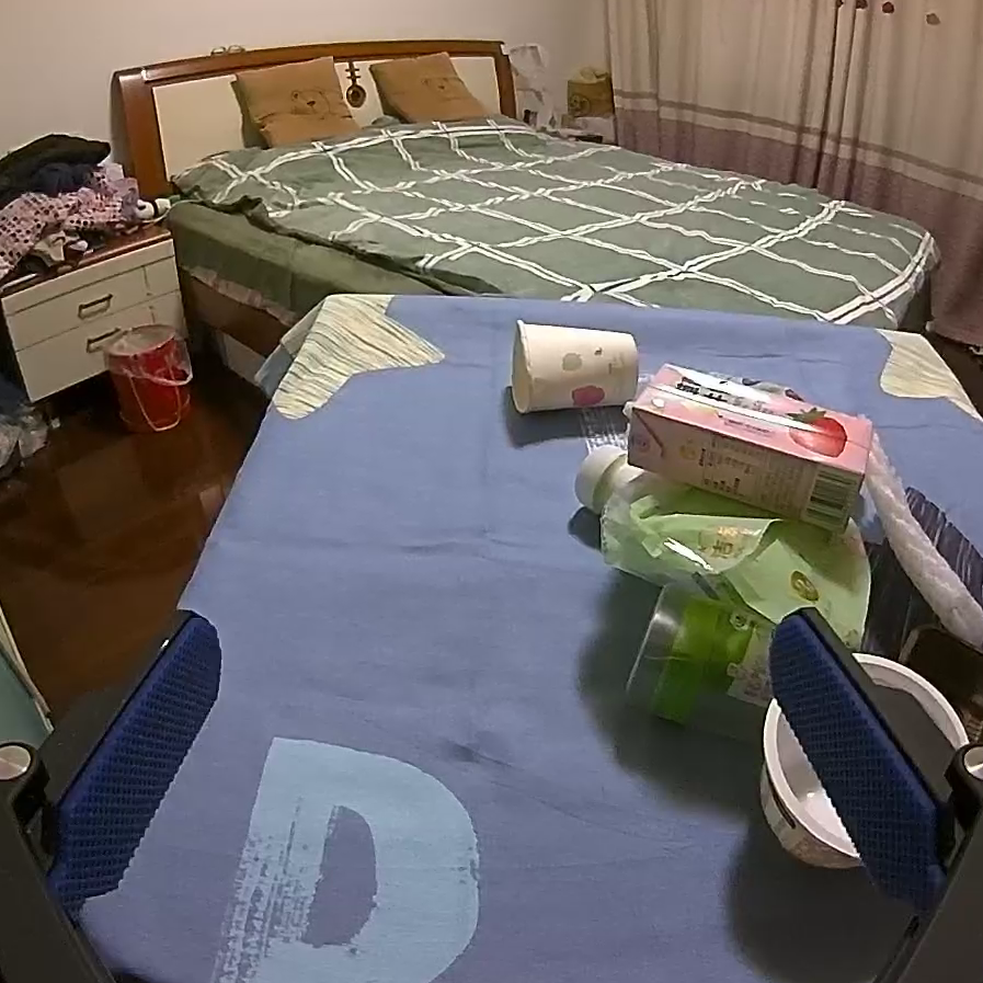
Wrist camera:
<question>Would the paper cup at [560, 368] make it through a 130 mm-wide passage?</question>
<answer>yes</answer>
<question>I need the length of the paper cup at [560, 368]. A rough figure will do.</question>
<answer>90 mm</answer>
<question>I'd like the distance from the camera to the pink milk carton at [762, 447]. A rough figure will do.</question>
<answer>299 mm</answer>
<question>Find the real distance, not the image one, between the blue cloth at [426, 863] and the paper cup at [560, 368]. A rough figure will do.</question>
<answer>332 mm</answer>
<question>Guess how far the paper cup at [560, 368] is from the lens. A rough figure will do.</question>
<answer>466 mm</answer>
